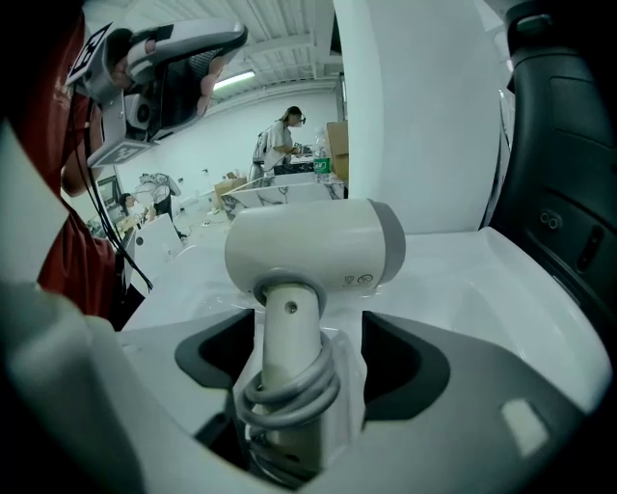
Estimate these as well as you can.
Along the camera's viewing axis, the spot at (185, 153) is 3.20 meters out.
Relative to the camera, the spot at (251, 140) is deeper than the spot at (415, 179) by 2.97 meters.
As the crow flies, the spot at (213, 193) to the spot at (251, 140) is 1.74 meters.
Out of the spot at (353, 165) and the spot at (342, 150), closest to the camera is the spot at (353, 165).
Looking through the camera, the spot at (213, 193) is about 3.51 meters away.
